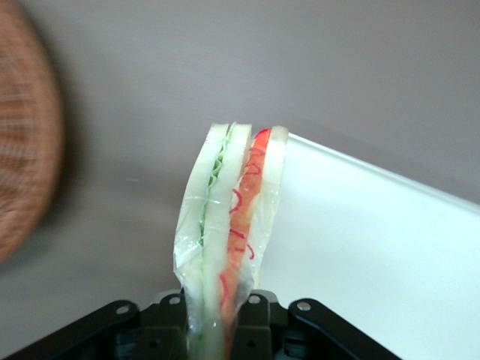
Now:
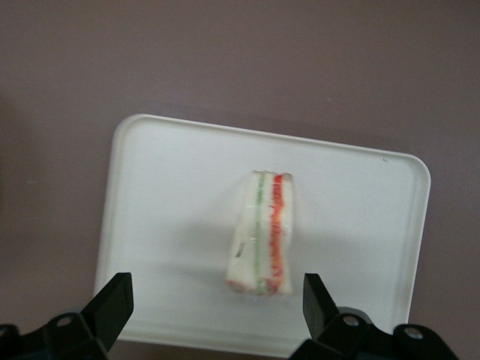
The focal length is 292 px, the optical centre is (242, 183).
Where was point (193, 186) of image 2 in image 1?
[315, 221]
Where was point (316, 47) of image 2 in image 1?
out of view
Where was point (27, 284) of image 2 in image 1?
[108, 289]
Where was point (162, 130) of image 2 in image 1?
[297, 151]
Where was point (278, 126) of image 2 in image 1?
[423, 174]
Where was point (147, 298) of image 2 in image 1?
hidden
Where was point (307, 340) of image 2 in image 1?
on the gripper
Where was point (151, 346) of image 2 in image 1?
out of view
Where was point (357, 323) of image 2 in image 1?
on the gripper
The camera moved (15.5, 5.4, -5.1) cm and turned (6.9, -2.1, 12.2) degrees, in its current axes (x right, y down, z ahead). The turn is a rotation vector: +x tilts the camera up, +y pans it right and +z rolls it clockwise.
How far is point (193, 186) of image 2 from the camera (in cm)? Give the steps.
Same point in image 1: (315, 221)
Lens distortion: small
Without the rotation = (315, 221) rotated by (-6.9, 2.1, -12.2) degrees = (338, 240)
Shift in x = 338 - 193 = 145 px
Pixels from centre = 338 - 242 = 96 px
Depth = (focal length * move right - pixels from centre * move ahead) / shift = (292 * 15.5 - 96 * (-5.1)) / 145 = (4526 - (-489.6)) / 145 = 5015.6 / 145 = 34.6 cm
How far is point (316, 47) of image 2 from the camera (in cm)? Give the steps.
Same point in image 1: out of view, so can't triangulate
Estimated depth ~ 34.8 cm
